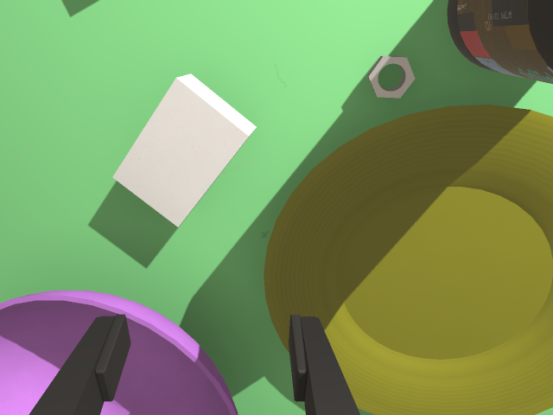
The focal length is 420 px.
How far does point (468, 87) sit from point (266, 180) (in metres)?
0.097

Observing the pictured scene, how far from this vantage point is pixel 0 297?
25.8 centimetres

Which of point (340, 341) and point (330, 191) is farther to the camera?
point (340, 341)

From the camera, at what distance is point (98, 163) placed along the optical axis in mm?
214

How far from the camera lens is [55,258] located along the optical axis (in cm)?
24.1

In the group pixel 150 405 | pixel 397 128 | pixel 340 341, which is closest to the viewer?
pixel 397 128

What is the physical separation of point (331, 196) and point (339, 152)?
2.2 cm

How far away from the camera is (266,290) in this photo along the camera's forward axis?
0.214m

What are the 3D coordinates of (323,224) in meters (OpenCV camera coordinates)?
(0.022, 0.008, 0.200)

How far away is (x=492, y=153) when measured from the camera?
17.8 cm

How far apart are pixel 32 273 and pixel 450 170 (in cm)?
24.1

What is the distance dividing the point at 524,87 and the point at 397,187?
0.208ft

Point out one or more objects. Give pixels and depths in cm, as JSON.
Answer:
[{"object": "bowl", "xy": [47, 335], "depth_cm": 25.1}, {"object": "nut", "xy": [403, 82], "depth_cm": 17.5}, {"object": "plate", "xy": [456, 261], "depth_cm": 20.6}, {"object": "block", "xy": [183, 149], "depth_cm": 18.4}]

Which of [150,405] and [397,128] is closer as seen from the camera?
[397,128]

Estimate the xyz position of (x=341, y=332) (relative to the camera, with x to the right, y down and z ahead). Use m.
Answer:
(0.035, 0.067, 0.225)

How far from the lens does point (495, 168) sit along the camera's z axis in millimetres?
182

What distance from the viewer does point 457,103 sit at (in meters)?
0.183

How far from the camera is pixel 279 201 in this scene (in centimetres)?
21.0
